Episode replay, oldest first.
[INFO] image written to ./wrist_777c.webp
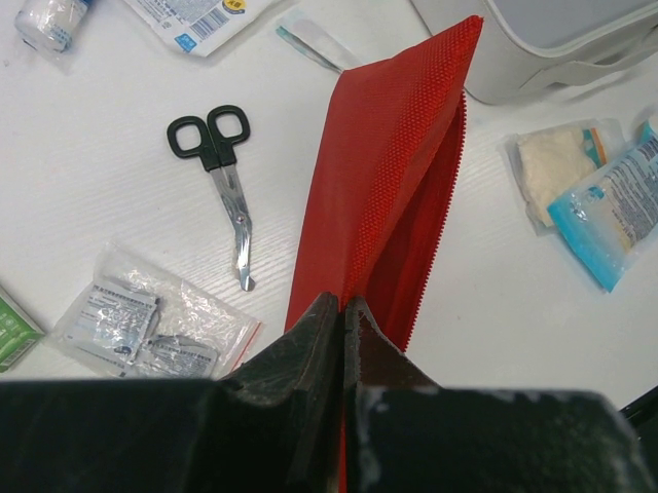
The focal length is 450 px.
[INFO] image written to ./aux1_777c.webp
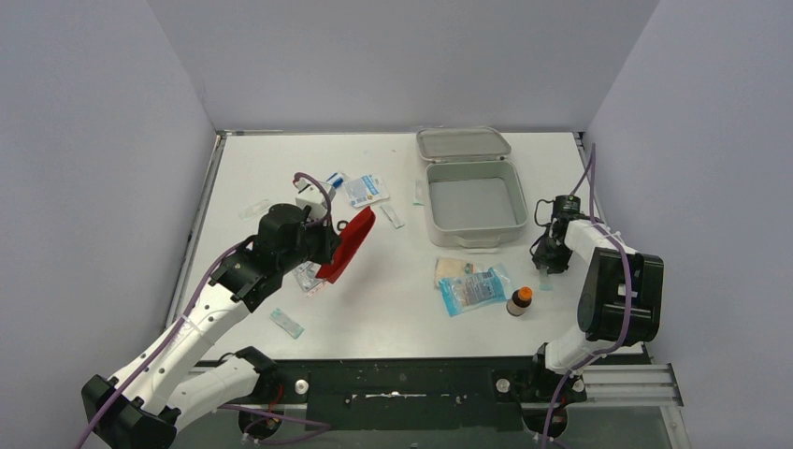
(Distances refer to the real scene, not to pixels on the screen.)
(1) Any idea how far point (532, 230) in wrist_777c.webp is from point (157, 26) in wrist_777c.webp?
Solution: 34.8 cm
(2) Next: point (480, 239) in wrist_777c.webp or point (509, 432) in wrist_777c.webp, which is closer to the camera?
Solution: point (509, 432) in wrist_777c.webp
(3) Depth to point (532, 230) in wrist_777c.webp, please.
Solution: 38.0 cm
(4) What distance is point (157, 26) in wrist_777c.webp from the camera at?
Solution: 35.3 cm
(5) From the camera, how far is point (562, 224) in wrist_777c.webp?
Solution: 37.1 cm
